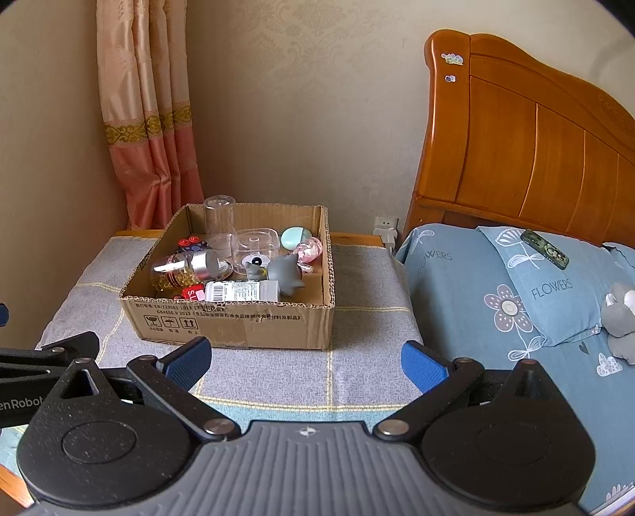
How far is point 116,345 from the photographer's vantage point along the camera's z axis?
0.33 metres

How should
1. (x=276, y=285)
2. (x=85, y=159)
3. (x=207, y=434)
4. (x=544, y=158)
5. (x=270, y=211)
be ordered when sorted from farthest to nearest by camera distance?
1. (x=544, y=158)
2. (x=85, y=159)
3. (x=270, y=211)
4. (x=276, y=285)
5. (x=207, y=434)

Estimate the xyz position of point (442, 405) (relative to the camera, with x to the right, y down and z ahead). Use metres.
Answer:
(0.034, 0.033, 0.063)

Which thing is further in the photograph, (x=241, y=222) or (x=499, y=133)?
(x=499, y=133)

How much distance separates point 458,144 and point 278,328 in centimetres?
71.9

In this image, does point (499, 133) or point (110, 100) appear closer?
point (110, 100)

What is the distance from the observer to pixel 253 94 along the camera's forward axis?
0.83 metres

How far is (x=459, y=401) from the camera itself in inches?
2.67

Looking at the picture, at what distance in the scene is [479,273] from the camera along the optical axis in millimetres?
654

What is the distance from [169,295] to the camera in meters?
0.39

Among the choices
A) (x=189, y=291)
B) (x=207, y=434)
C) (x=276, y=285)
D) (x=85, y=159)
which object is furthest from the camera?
(x=85, y=159)

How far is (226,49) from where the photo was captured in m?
0.73

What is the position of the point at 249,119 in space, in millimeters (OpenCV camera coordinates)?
(-188, -508, 881)

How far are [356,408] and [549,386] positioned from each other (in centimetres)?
26.2

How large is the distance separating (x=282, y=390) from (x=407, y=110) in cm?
89.6

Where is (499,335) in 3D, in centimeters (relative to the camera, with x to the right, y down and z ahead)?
(40.0, 13.1, 50.8)

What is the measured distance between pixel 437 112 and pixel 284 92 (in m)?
0.47

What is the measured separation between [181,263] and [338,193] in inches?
30.26

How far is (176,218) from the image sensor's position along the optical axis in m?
0.45

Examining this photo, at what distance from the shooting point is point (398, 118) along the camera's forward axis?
835mm

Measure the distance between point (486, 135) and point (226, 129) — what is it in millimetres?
832

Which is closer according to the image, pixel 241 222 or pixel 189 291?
pixel 189 291

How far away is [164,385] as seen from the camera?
7.1cm
